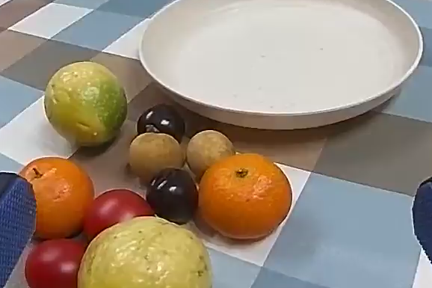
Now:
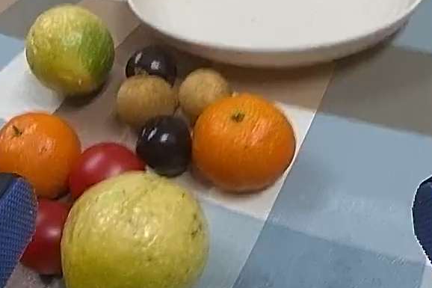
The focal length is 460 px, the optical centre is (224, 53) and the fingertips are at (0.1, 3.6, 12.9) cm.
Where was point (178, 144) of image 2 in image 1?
[184, 196]
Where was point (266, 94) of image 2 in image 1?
[266, 154]
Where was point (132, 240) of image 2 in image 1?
[146, 274]
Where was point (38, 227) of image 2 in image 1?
[51, 261]
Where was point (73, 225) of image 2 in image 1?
[91, 259]
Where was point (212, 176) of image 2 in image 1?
[215, 226]
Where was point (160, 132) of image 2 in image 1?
[169, 183]
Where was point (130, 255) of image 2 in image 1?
out of view
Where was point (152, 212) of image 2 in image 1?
[164, 250]
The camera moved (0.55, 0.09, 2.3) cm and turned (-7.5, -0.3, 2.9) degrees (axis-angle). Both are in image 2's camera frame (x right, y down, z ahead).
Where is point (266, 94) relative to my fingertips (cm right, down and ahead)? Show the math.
Match in image 1: (266, 154)
Lens distortion: small
Corrected for the turn = (266, 154) rotated by (7.5, 0.3, -2.9) degrees = (271, 90)
Parallax in x = 271 - 266 = 5 px, too small to triangulate
Depth by eye ≈ 24.6 cm
Right of the camera = (x - centre x) * depth / focal length = (266 - 224) * 24.6 / 460 = 2.2 cm
Down from the camera = (y - centre y) * depth / focal length = (94 - 53) * 24.6 / 460 = 2.2 cm
Offset = (right, down, depth) - fingertips = (2.2, 2.2, 24.6) - (0.1, 3.6, 12.9) = (2.1, -1.4, 11.7) cm
Would the fingertips close on that exact spot? no
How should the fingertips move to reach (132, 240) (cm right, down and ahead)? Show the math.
Match in image 1: (146, 274)
Lens distortion: too large to triangulate
Depth by eye ≈ 13.4 cm
Right of the camera ≈ -2.9 cm
Down from the camera ≈ 5.9 cm
Offset = (right, down, depth) - fingertips = (-2.9, 5.9, 13.4) - (0.1, 3.6, 12.9) = (-3.0, 2.3, 0.5) cm
Would the fingertips close on that exact spot? no
